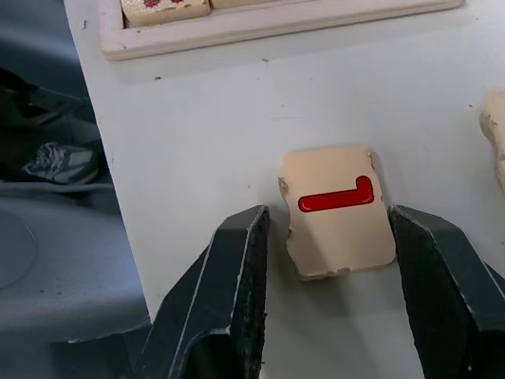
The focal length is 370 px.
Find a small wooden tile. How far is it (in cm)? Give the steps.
Pixel: (341, 233)
Endpoints: (326, 149), (345, 271)
Apparent span = sqrt((345 - 326)^2 + (271 - 149)^2) = 123 px
Real span ≈ 3.5 cm
Depth = focal length * real span / apparent span = 370 * 3.5 / 123 = 10.5 cm
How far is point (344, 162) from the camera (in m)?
0.107
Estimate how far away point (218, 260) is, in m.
0.071
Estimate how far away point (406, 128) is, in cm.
11.3
